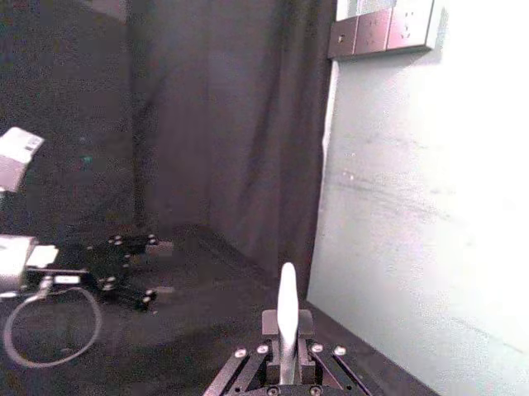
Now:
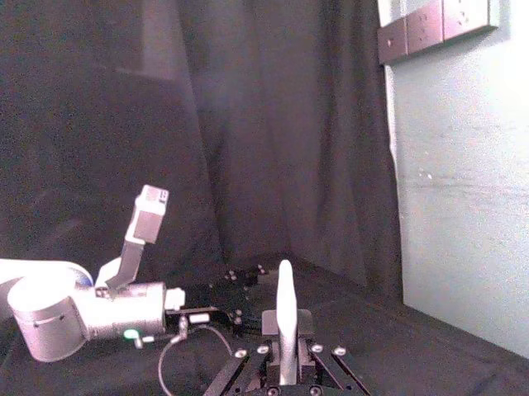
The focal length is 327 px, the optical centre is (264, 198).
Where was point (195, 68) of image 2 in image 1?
[134, 14]
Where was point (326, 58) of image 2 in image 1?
[278, 39]
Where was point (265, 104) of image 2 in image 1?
[207, 71]
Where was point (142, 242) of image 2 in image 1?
[1, 189]
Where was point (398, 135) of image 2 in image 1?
[332, 132]
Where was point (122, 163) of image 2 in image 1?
[32, 101]
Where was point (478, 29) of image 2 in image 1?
[416, 46]
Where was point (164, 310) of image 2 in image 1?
[26, 267]
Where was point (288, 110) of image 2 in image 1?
[230, 83]
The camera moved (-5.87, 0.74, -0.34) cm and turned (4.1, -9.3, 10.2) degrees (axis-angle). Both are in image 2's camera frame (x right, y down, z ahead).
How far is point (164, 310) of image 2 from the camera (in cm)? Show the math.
Same point in image 1: (26, 267)
Lens distortion: small
With the camera's turn undone = (26, 267) rotated by (-4.1, 9.3, -10.2) degrees = (111, 318)
Shift in x = 111 - 164 = -53 px
Pixels from centre = 111 - 264 = -153 px
Depth = (focal length * move right - pixels from centre * move ahead) / shift = (327 * (-5.87) - (-153) * (-0.34)) / (-53) = (-1919.49 - 52.02) / (-53) = -1971.51 / (-53) = 37.2 cm
